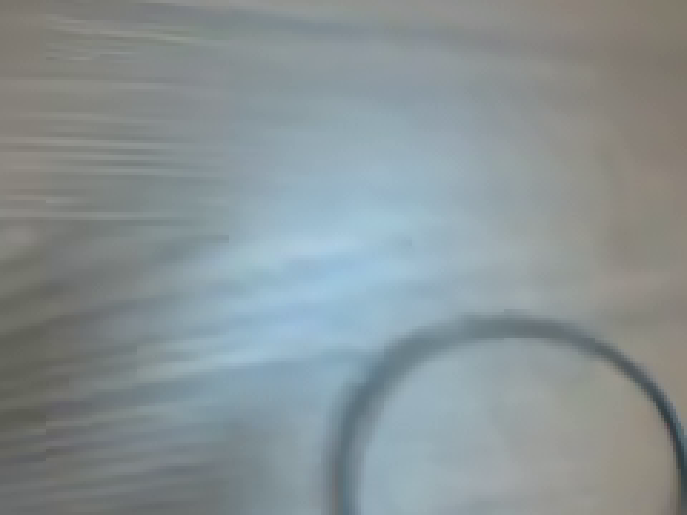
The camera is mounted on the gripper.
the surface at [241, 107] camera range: 37.3 centimetres
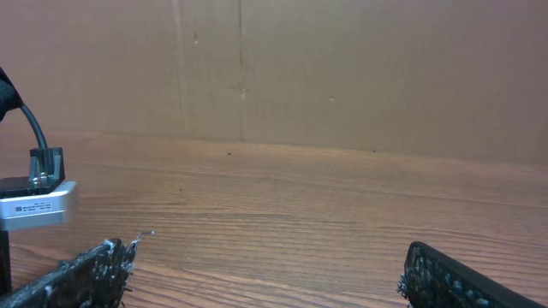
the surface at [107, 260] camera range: 8.3 centimetres
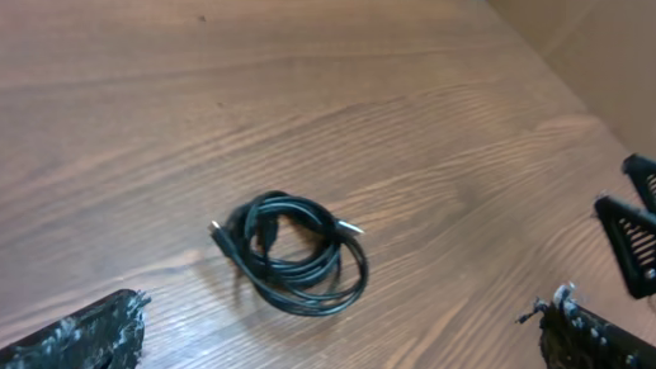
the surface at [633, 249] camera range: 31.0 centimetres
